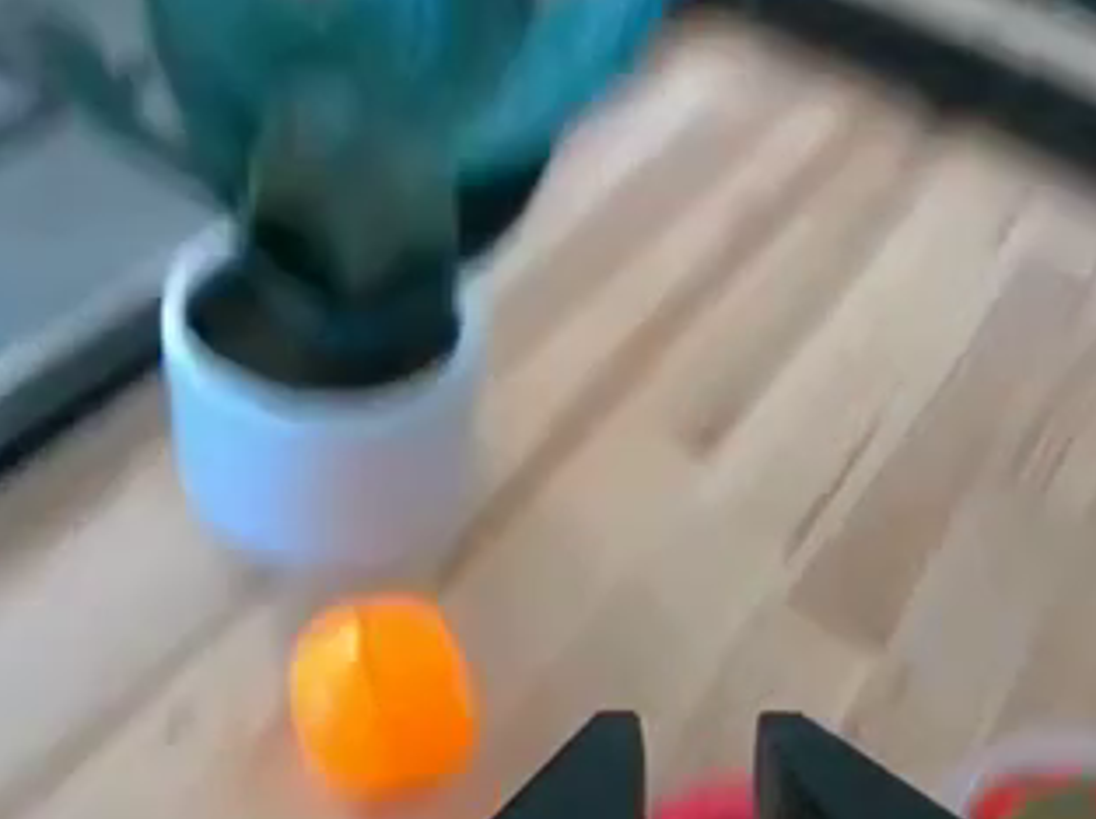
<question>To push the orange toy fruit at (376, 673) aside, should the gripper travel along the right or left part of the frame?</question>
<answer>Left</answer>
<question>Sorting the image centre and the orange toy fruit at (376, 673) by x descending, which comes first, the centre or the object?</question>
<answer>The centre</answer>
